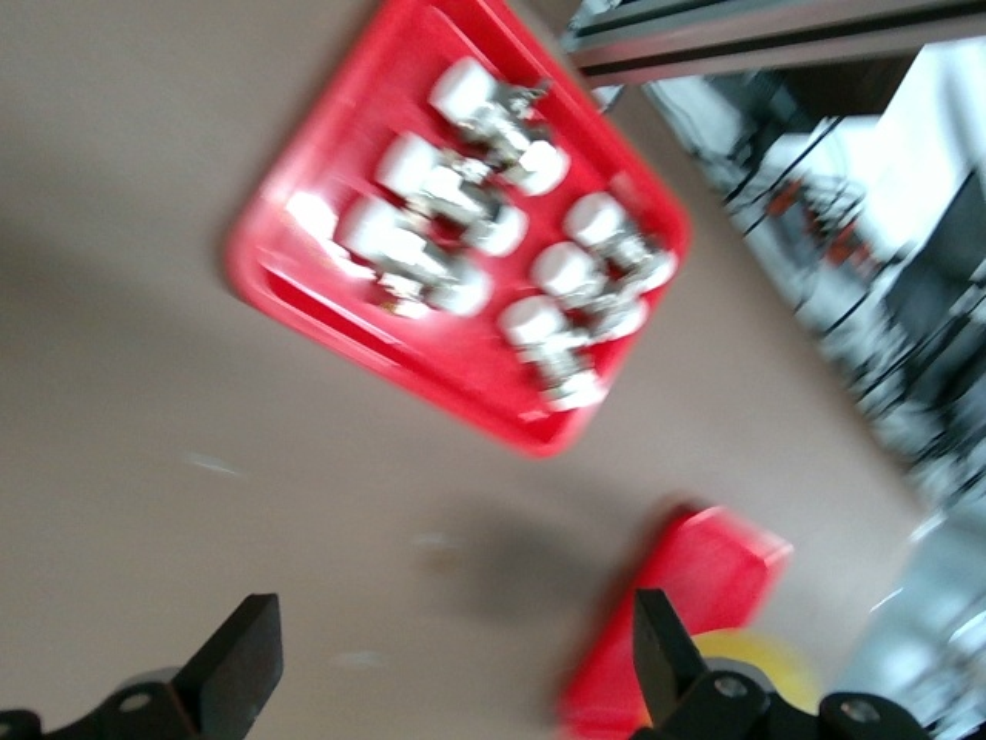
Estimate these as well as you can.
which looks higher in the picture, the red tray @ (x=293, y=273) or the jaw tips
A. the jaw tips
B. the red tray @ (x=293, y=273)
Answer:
B
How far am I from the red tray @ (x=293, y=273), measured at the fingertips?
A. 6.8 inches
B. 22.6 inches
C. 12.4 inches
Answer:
C
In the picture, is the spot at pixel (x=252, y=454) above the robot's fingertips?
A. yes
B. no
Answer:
A
